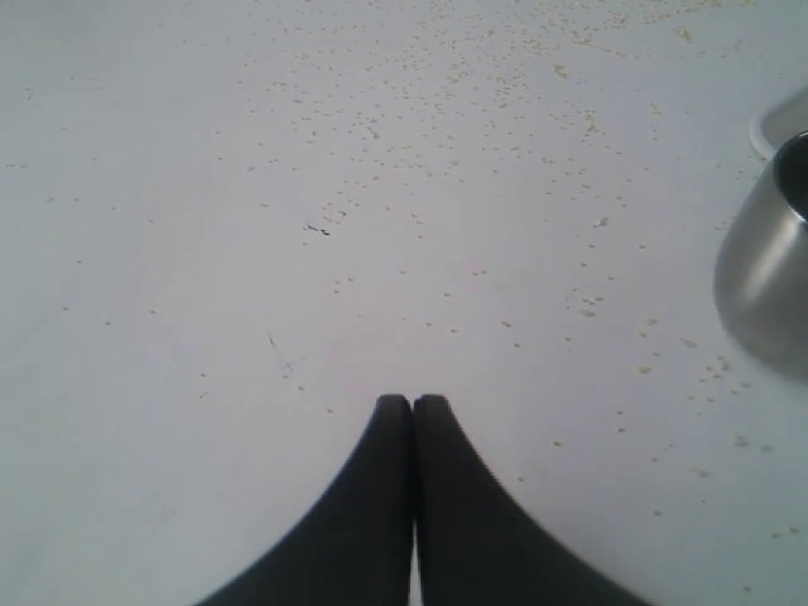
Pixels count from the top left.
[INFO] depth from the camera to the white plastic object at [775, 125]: 34.4 centimeters
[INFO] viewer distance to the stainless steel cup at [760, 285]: 22.7 centimeters
